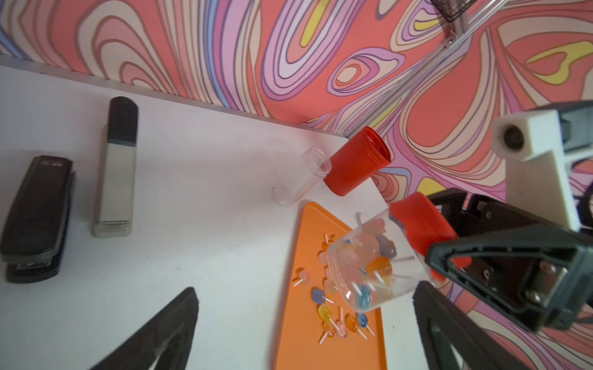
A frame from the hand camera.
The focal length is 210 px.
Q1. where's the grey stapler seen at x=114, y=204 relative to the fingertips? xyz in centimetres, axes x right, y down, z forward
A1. (-18.4, -2.9, 11.3)

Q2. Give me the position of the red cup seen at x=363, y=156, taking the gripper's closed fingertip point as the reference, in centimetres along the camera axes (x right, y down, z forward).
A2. (15.4, -10.6, 39.0)

